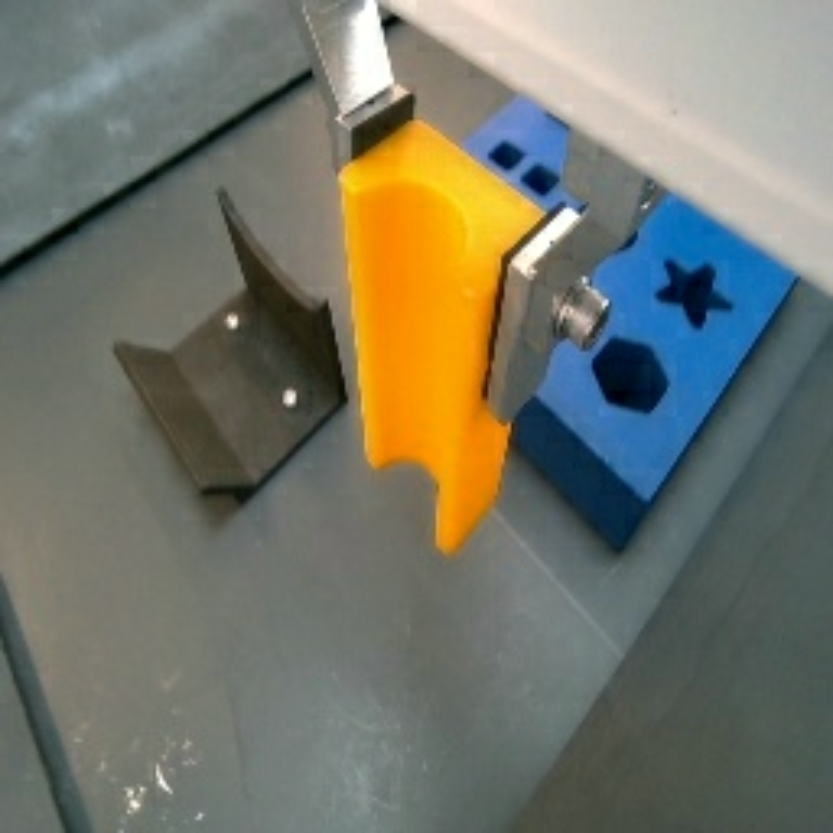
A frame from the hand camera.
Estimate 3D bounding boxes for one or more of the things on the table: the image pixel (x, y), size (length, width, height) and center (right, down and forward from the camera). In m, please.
- black plastic bracket: [261, 375]; [0.119, 0.104, 0.060]; [-0.126, -0.027, 0.338] m

